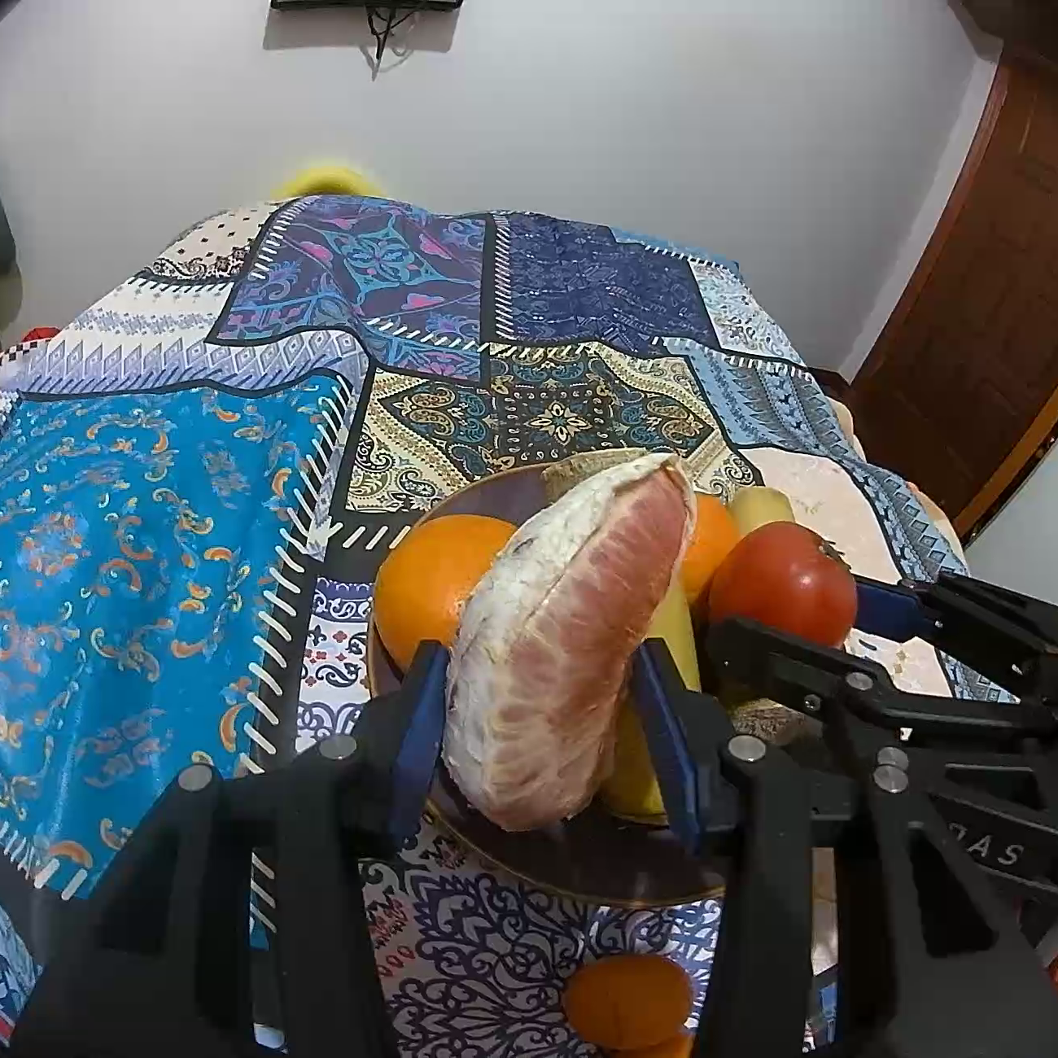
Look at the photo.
the peeled pomelo segment at (x=554, y=622) breadth (millimetres)	39
closer one (the brown plate at (x=600, y=857), the peeled pomelo segment at (x=554, y=622))	peeled pomelo segment
spatial distance the peeled pomelo segment at (x=554, y=622) to the brown plate at (x=600, y=857) (millimetres)	83
